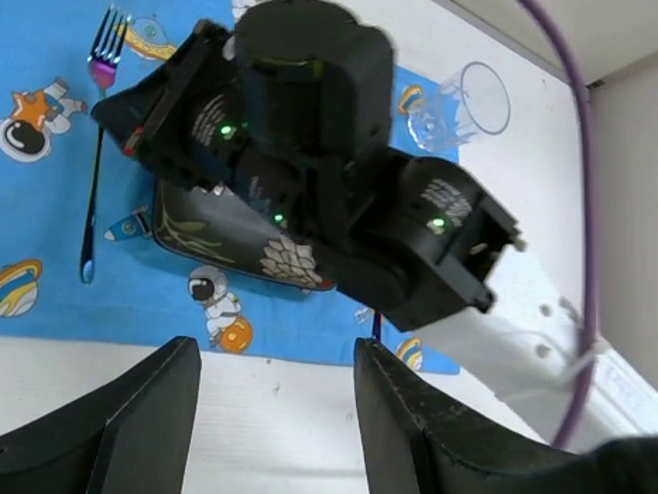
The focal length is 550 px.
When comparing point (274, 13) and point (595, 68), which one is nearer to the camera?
point (274, 13)

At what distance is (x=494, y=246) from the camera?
0.296 meters

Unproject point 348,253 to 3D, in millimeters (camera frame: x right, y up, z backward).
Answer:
(9, -4, -278)

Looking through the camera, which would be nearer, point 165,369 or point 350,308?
point 165,369

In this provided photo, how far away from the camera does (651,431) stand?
0.291 metres

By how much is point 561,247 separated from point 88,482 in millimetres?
853

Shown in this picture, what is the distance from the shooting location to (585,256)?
0.824 meters

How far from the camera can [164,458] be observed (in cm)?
10.8

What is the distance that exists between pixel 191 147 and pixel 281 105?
0.349 ft

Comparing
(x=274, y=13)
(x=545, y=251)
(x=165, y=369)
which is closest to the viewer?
(x=165, y=369)

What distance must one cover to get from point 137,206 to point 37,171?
0.262 ft

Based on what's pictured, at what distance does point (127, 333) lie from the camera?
1.408ft

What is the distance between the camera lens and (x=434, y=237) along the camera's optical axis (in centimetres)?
27.1

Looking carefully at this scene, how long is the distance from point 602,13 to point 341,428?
702mm

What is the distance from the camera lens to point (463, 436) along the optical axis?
0.079m

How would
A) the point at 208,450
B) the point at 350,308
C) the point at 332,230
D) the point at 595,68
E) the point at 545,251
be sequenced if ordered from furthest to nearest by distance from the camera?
the point at 595,68
the point at 545,251
the point at 350,308
the point at 208,450
the point at 332,230

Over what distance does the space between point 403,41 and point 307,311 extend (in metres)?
0.371

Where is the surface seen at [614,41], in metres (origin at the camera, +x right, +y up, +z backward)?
(0.436, 0.313, -0.893)

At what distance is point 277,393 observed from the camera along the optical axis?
502 millimetres

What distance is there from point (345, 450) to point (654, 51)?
0.803m

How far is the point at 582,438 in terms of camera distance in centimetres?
29.8

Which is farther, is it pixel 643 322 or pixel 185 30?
pixel 643 322

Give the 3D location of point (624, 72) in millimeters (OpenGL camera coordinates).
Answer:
(490, 288, -966)
